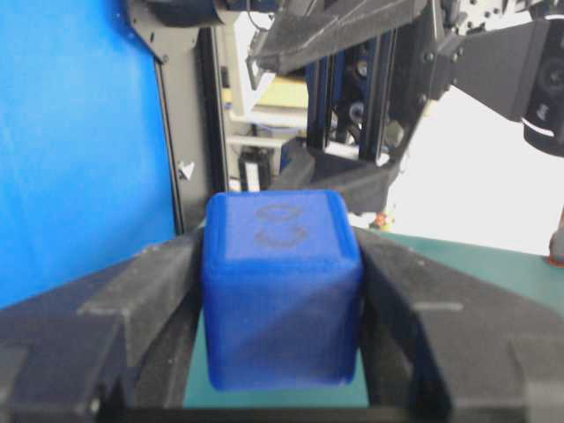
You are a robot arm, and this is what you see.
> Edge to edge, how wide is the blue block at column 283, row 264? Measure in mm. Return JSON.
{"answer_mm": 34}
